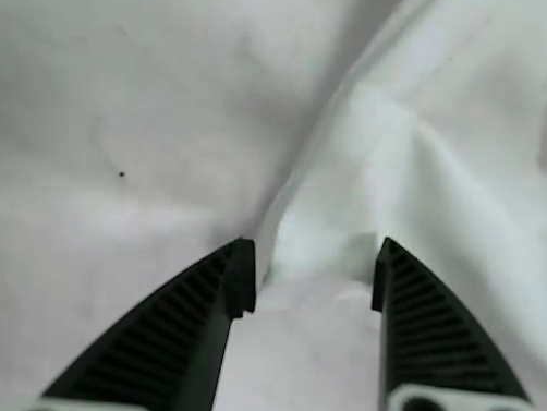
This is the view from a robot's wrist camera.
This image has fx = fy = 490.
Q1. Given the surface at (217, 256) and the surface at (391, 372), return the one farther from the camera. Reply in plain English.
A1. Of the surface at (217, 256) and the surface at (391, 372), the camera is farther from the surface at (217, 256).

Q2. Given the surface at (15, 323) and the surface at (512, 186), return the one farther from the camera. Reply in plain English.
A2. Of the surface at (15, 323) and the surface at (512, 186), the camera is farther from the surface at (15, 323).

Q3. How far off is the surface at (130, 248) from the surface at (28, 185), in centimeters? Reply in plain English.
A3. The straight-line distance between the surface at (28, 185) and the surface at (130, 248) is 3.1 cm.

